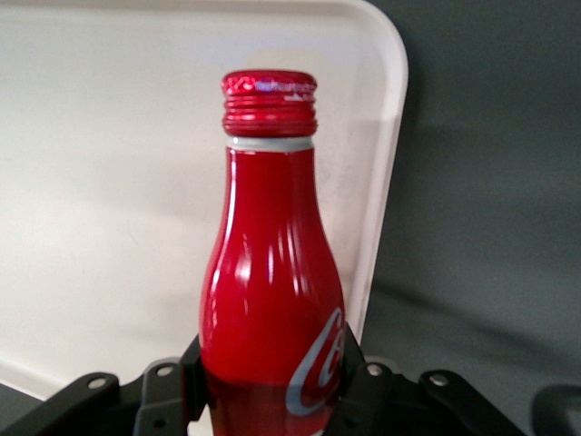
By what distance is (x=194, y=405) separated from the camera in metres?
0.11

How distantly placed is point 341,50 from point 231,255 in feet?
0.38

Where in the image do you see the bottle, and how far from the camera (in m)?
(273, 273), 0.099 m

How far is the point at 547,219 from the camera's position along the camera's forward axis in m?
0.15

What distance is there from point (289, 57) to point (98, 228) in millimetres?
157

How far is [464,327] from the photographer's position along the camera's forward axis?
0.549 feet

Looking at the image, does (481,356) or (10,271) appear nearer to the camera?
(481,356)

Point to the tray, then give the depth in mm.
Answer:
[110, 182], 212 mm

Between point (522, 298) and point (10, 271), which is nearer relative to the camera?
point (522, 298)

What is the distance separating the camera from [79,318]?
23.8cm

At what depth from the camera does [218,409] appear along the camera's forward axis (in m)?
0.12

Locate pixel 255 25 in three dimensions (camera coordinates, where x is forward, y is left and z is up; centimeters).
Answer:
(17.2, 1.9, 9.6)

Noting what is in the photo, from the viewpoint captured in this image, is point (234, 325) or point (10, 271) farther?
point (10, 271)

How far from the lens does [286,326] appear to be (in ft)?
0.33

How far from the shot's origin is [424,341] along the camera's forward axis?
17.4 centimetres

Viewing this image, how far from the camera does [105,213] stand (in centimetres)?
21.7

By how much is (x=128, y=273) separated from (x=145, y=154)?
3.00 inches

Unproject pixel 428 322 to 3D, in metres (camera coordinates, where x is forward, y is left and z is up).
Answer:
(0.172, -0.066, -0.051)

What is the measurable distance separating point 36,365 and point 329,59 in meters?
0.29
